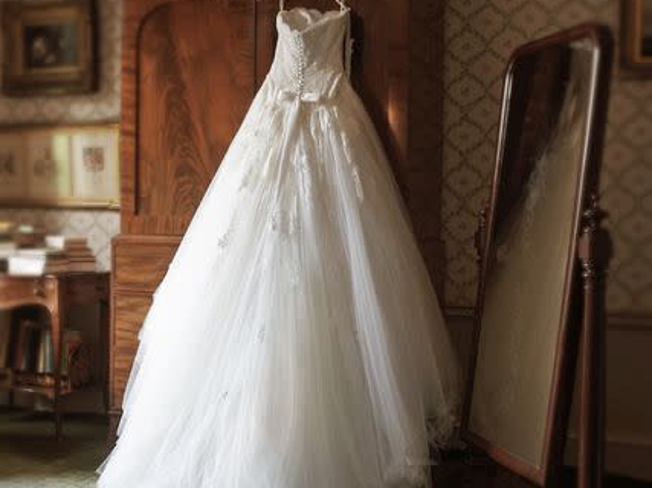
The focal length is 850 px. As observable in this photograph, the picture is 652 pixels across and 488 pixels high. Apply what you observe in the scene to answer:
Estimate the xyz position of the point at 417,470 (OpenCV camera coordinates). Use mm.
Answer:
(258, 639, 2393)

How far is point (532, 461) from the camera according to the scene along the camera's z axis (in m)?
2.29

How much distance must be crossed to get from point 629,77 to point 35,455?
2233 mm

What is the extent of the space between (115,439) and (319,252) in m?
0.99

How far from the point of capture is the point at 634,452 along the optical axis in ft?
9.50

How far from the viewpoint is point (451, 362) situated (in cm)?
265

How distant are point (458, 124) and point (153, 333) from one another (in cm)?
135

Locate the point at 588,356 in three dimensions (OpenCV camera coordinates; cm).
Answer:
(64, 27, 207)

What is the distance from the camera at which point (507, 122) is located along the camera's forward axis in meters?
2.61

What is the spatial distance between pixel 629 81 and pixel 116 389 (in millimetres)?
2084

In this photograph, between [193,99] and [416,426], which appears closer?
[416,426]

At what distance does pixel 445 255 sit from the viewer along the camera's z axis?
123 inches

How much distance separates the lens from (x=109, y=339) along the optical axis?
301cm

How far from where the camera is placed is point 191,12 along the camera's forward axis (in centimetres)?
298

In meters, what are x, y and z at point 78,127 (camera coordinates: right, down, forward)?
(-1.07, -0.50, 3.66)

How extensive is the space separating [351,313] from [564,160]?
731mm

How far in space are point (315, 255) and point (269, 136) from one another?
1.41 ft

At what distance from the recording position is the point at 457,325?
3117 mm

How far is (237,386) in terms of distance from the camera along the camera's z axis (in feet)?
7.81

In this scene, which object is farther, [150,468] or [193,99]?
[193,99]
